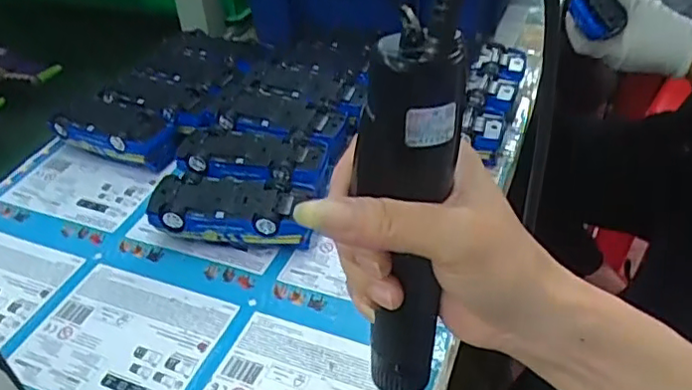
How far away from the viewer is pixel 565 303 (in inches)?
10.96

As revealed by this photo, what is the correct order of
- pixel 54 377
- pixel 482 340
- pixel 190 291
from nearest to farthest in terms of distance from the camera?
1. pixel 482 340
2. pixel 54 377
3. pixel 190 291

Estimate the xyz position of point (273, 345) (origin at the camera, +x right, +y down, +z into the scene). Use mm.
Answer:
(-50, 104, 427)

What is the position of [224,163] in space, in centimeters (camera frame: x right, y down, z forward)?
(-10.4, -2.7, 53.0)

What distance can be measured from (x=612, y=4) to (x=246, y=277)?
1.469ft

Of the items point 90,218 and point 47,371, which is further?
point 90,218

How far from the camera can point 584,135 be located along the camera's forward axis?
2.680ft

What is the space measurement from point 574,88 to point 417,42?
0.92 metres

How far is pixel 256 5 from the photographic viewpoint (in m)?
0.76

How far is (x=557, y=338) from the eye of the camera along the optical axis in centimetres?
28.5

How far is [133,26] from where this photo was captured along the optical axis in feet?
2.76

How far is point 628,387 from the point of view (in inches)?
11.63

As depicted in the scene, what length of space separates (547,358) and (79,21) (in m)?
0.82

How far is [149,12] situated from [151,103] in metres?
0.28

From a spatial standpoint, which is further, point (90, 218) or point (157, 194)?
point (90, 218)

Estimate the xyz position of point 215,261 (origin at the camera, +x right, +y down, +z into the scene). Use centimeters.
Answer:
(-10.4, 5.2, 49.1)

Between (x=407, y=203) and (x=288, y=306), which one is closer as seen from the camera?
(x=407, y=203)

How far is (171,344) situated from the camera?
0.43 meters

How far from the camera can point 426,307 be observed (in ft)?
1.01

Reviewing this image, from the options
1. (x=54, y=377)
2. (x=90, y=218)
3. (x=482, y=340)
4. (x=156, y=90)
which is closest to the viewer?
(x=482, y=340)

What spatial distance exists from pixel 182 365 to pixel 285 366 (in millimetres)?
71

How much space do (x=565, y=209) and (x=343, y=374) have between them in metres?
0.61

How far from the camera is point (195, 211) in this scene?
0.48 m
